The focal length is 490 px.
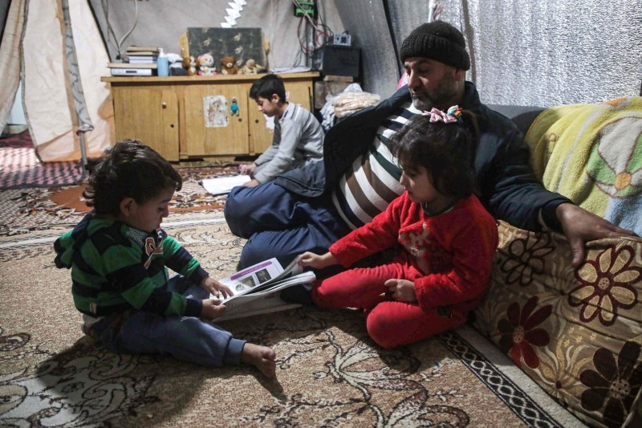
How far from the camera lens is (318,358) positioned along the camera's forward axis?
1.21 metres

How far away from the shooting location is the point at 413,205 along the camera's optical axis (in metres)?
1.30

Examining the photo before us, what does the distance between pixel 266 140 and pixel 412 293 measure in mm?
3027

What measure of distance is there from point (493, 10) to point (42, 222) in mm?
2309

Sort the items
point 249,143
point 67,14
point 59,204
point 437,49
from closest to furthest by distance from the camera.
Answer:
point 437,49 < point 59,204 < point 67,14 < point 249,143

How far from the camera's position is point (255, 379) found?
113 cm

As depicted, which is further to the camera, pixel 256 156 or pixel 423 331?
pixel 256 156

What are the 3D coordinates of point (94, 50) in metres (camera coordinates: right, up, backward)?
(-1.89, 1.36, -4.07)

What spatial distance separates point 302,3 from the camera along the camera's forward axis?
4250 millimetres

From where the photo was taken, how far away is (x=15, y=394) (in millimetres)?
1084

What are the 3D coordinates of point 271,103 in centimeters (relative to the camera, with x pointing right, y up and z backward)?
(-27, 60, -269)

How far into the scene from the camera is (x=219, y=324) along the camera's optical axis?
1377 mm

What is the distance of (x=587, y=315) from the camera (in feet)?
3.40

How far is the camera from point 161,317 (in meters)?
1.19

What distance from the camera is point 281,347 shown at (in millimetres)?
1264

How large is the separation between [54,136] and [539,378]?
4.08 meters

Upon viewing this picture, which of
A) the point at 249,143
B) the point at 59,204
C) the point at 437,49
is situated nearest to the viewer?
the point at 437,49

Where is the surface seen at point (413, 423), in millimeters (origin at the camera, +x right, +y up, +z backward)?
(186, -421, -981)

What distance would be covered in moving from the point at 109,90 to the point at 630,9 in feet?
12.7

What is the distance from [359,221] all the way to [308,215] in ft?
0.64

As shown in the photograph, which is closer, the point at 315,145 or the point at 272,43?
the point at 315,145

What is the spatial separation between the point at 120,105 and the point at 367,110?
9.63 feet

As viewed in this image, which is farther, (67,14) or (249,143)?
(249,143)
